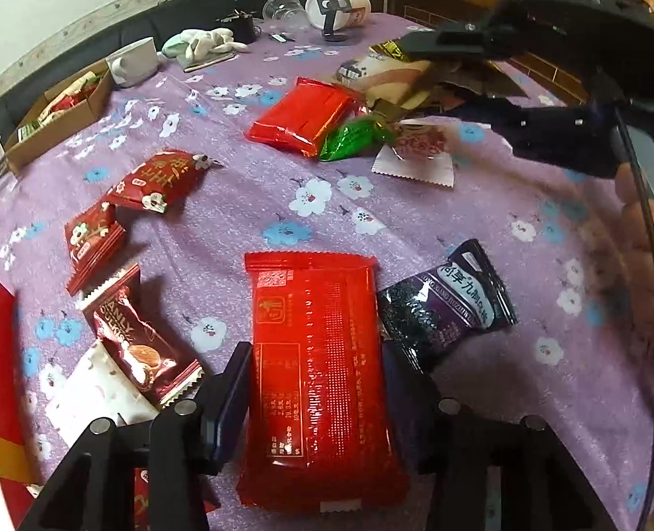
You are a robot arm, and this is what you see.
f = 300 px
Give the depth of the dark purple packet at (445,307) relative to the camera.
Answer:
0.120 m.
Okay, how far behind the long red snack packet at (317,371) does the purple flowered tablecloth at (455,223) sit?
Answer:
0.062 m.
Straight-line distance, the dark purple packet at (445,307) to the white mug at (135,63)?
Answer:
0.508 m.
From this vantage point, how far off is the spot at pixel (352,172)?
Answer:
0.193 m.
Where along the depth axis is the spot at pixel (222,273), counting from the camera?
Answer:
0.150 m.
Please tell me the depth of the brown packet at (140,341) as seen from the camera.
Answer:
0.116 m.
Estimate depth: the spot at pixel (531,283).
Answer:
0.143 m.
